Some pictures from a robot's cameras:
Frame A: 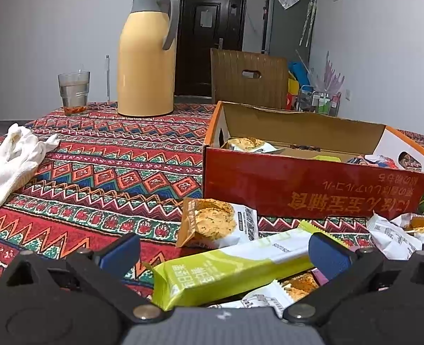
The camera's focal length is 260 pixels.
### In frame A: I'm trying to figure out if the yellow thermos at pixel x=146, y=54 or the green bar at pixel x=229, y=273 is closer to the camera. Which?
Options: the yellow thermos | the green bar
the green bar

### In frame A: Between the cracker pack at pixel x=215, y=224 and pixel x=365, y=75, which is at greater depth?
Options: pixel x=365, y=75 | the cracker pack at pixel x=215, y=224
pixel x=365, y=75

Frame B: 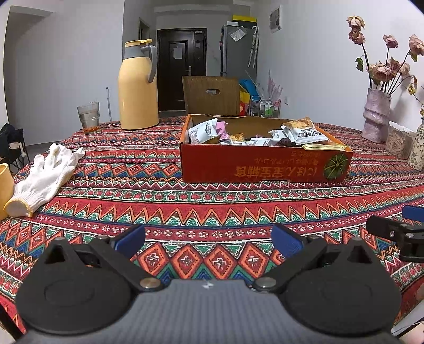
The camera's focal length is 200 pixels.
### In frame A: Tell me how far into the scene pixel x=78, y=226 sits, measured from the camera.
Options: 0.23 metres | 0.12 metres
0.23 metres

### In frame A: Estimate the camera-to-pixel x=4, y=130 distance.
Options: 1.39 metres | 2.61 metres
2.61 metres

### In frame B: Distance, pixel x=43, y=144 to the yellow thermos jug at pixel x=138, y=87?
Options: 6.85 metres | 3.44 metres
3.44 metres

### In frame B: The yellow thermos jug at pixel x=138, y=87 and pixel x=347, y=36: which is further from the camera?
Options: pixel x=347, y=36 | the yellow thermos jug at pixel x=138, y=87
pixel x=347, y=36

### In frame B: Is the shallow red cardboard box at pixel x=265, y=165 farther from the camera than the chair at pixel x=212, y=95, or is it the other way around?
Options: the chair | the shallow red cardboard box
the chair

